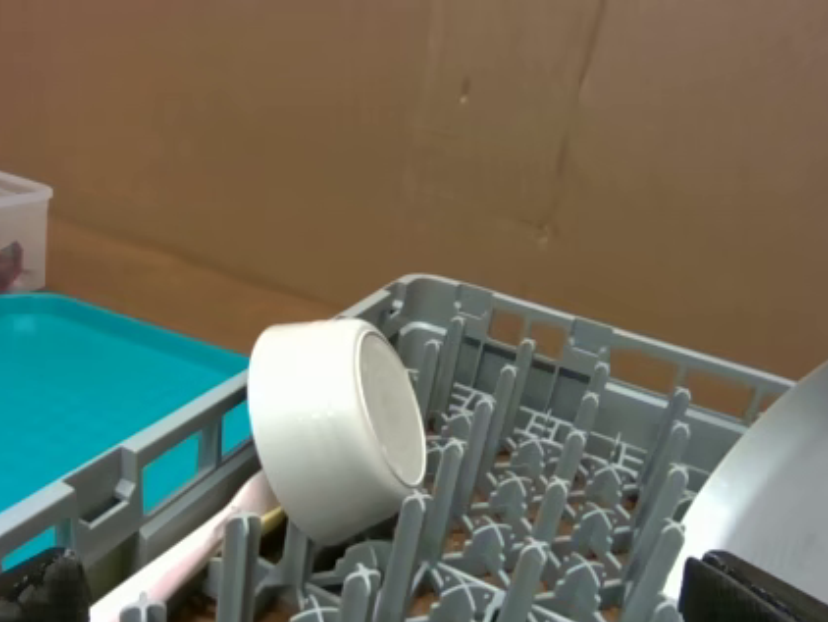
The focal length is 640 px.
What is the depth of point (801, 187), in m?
0.494
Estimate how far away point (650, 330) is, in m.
0.577
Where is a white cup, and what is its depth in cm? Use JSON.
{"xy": [332, 401], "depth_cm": 28.2}
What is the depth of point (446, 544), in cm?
37.3
